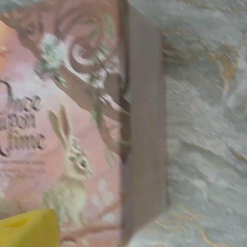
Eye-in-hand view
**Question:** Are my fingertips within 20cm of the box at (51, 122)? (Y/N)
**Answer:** Y

